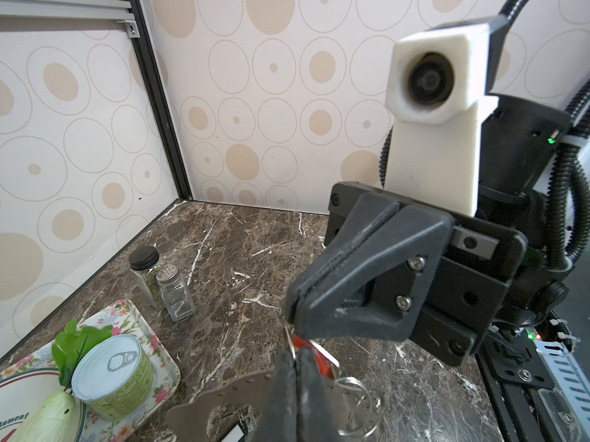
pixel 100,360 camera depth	31.1 cm
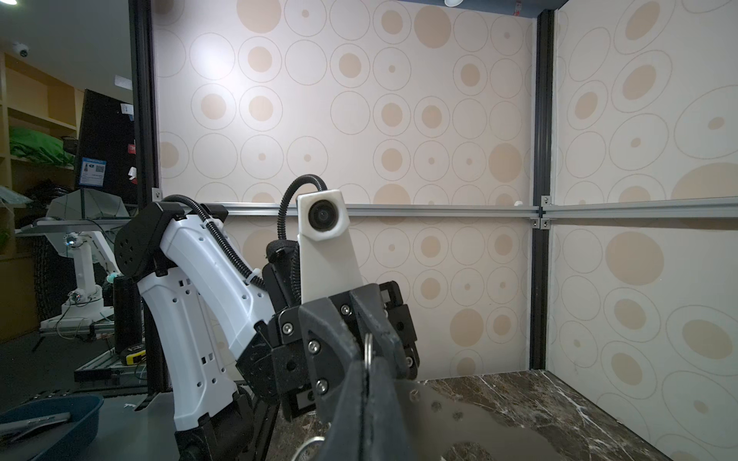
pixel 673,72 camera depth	47.2 cm
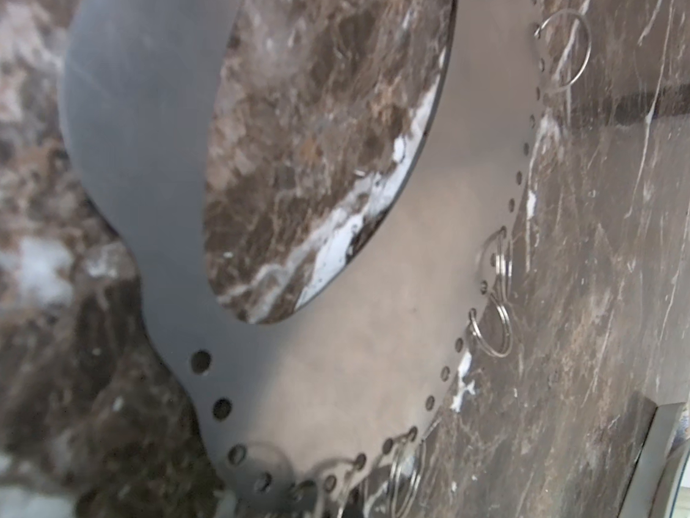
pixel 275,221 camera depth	8.3 cm
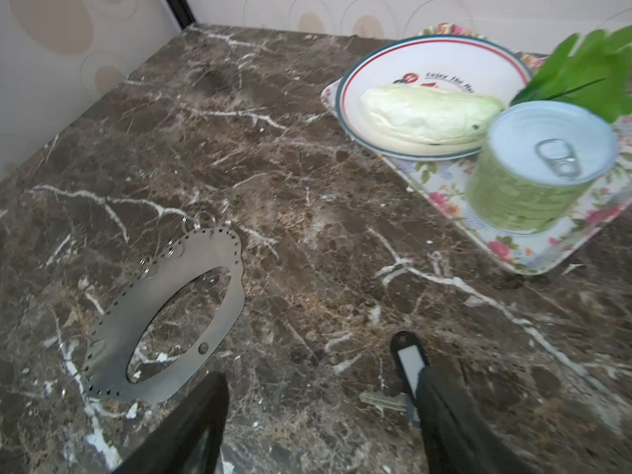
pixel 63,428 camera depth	21.7 cm
